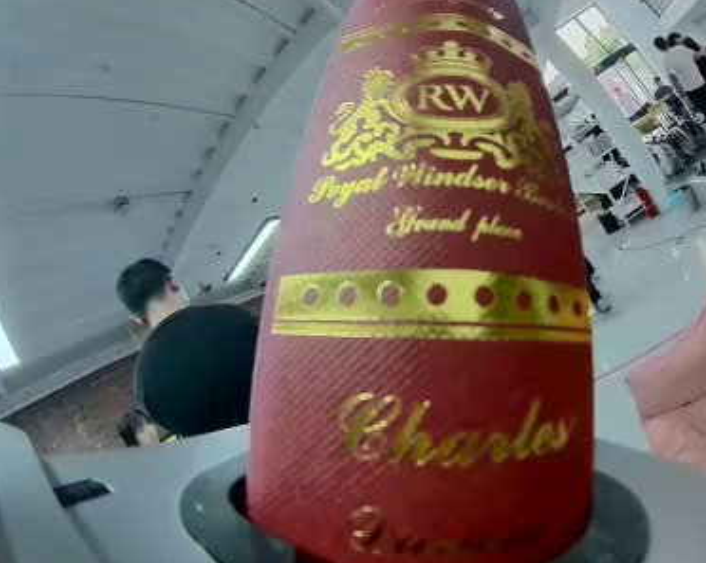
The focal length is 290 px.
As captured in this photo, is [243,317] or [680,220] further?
[680,220]

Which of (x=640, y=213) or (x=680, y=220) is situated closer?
(x=680, y=220)

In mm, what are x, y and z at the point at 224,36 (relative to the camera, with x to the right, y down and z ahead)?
(-790, -1350, 1310)

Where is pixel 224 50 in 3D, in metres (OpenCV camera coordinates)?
(-0.812, -1.326, 1.394)

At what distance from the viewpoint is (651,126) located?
2998mm

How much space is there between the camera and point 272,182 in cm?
307.5

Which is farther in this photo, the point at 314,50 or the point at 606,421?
the point at 314,50

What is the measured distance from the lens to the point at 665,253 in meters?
1.621

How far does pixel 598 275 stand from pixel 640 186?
1.425m

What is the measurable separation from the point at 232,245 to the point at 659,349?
4422mm

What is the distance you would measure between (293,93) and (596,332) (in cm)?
304.1

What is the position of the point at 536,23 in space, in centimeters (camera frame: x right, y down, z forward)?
(186.8, -292.4, 208.6)

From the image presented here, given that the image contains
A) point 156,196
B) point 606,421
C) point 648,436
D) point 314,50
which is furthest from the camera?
point 156,196

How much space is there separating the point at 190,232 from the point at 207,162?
68.7 cm

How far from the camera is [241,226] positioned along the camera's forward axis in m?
3.533

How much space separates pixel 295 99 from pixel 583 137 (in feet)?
11.914

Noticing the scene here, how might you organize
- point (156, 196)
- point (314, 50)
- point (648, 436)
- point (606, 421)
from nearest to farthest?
1. point (648, 436)
2. point (606, 421)
3. point (314, 50)
4. point (156, 196)

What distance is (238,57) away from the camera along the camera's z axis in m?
1.491

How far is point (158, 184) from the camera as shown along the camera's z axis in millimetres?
2066

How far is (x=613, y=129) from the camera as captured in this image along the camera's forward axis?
224.3 cm

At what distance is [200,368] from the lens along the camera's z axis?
2.522ft

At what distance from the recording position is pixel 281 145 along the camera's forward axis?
8.487 feet

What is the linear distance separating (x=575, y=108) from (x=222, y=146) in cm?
420.9
